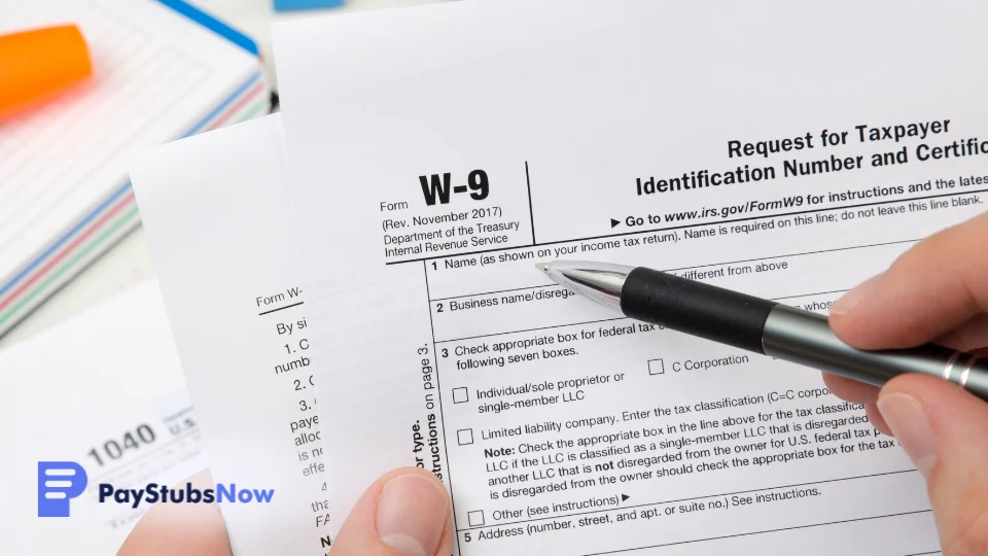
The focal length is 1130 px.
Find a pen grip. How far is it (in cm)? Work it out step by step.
Position in the image: (695, 308)
Endpoints: (621, 289), (763, 326)
Size in pixels = √((763 - 621)² + (326 - 289)²) = 147 px
Real size ≈ 3.1 cm
Depth = focal length × real size / size in pixels = 1130 × 3.1 / 147 = 23.8 cm
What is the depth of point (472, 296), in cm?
25.6
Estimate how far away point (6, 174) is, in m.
0.324
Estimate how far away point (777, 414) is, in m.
0.259
